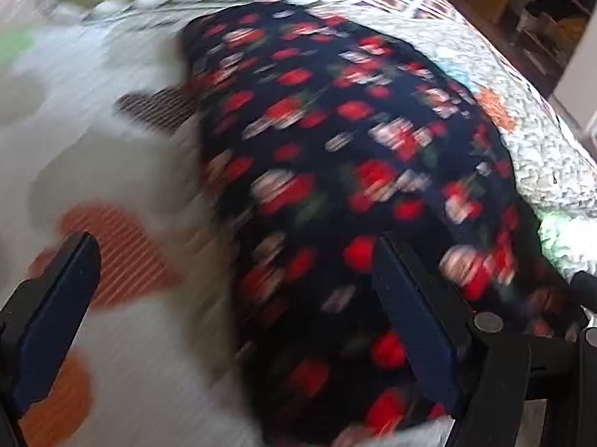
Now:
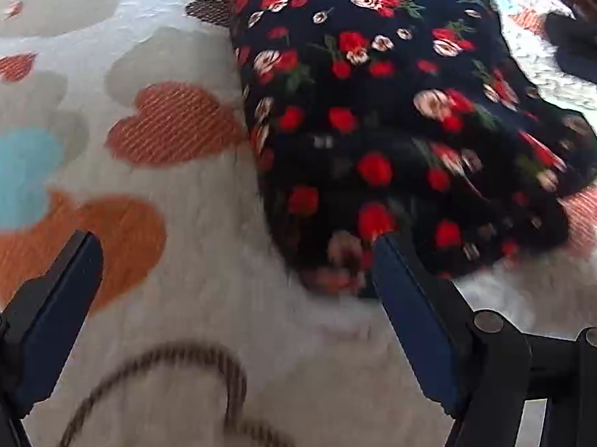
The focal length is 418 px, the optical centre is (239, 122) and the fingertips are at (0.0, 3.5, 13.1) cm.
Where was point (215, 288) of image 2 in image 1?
[148, 443]
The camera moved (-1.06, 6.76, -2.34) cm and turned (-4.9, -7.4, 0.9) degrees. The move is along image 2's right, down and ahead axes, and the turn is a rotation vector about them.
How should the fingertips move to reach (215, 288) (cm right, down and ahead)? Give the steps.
In image 1: (148, 443)
Lens distortion: too large to triangulate
Depth by eye ≈ 21.2 cm
Right of the camera ≈ -1.3 cm
Down from the camera ≈ 8.9 cm
From the fingertips = (right, down, depth) - fingertips = (-1.3, 8.9, 21.2) - (0.0, 3.5, 13.1) = (-1.3, 5.4, 8.1) cm
Would the fingertips close on that exact spot? no
